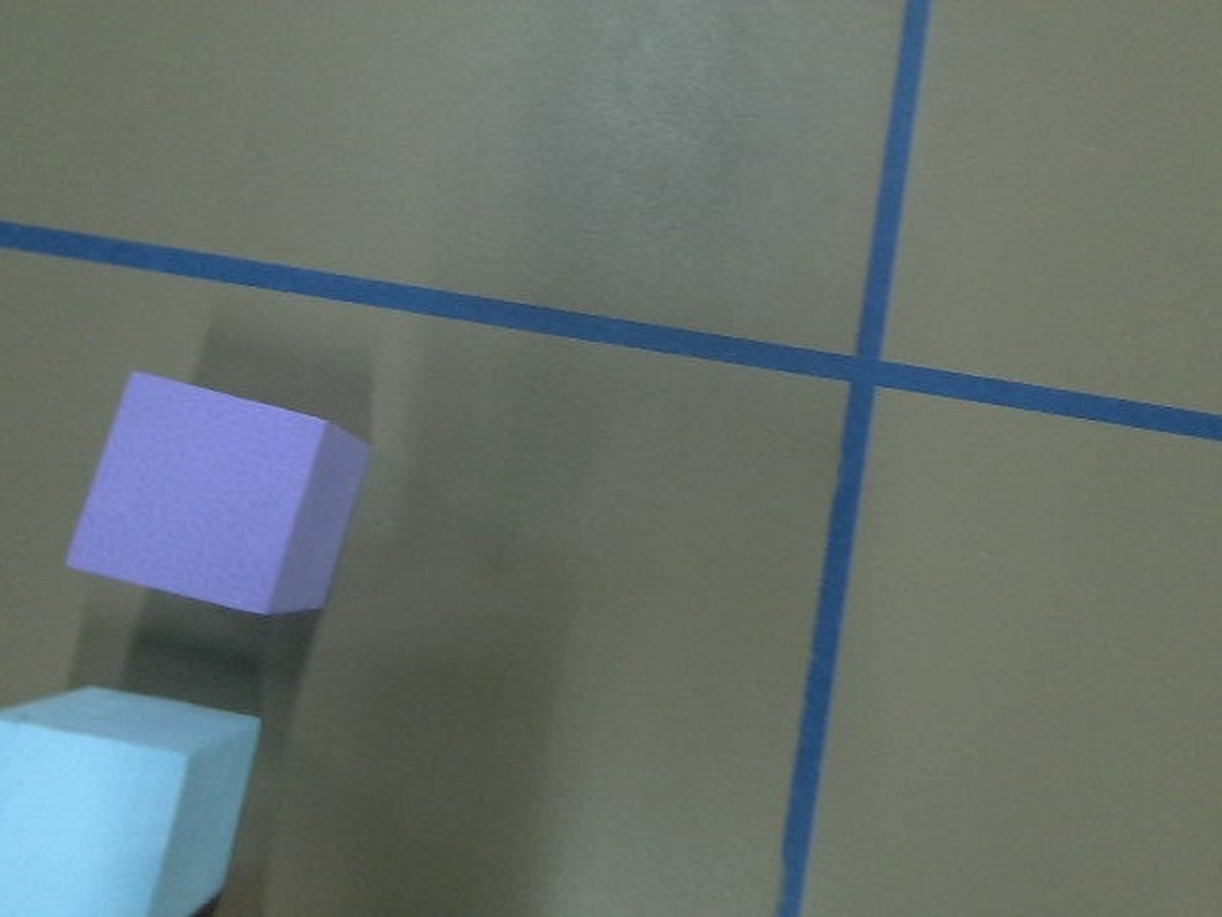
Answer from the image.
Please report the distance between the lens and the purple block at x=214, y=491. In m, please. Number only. 0.260
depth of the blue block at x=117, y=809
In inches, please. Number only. 9.3
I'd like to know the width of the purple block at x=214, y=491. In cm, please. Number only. 8.0
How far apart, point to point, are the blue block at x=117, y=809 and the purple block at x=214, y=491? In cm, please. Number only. 8.9
